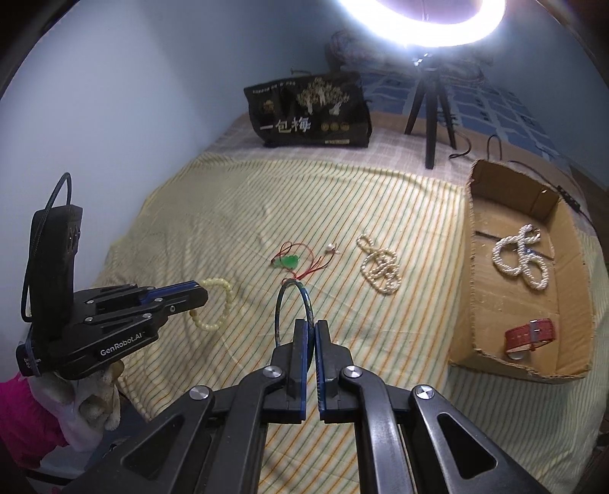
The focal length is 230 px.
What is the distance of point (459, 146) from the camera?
35.2cm

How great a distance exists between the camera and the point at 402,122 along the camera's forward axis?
1.417 ft

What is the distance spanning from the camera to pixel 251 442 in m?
0.05

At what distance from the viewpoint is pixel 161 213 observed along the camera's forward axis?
1.339ft

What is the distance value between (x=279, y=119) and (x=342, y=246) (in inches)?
12.16

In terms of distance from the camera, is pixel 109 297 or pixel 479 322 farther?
pixel 479 322

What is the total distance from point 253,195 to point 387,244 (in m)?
0.23

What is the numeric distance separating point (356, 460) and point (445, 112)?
518mm

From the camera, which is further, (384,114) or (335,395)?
(384,114)

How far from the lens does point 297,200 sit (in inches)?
13.38

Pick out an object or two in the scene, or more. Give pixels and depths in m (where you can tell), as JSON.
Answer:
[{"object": "red watch strap", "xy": [530, 334]}, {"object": "thin dark bangle", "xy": [293, 304]}, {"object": "cardboard box", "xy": [470, 266], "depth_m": 0.166}, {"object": "black tripod", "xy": [430, 113], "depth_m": 0.284}, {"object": "white pearl necklace", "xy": [519, 262]}]

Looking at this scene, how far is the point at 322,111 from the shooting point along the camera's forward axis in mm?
363

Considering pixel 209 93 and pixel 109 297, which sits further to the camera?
pixel 209 93

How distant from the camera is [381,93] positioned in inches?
23.39

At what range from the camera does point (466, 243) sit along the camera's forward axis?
0.694ft

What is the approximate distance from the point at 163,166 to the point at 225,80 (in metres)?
0.31

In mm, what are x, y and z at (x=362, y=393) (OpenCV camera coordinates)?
(19, 43, 68)

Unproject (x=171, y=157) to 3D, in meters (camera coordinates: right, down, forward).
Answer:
(-0.338, -0.268, 0.472)
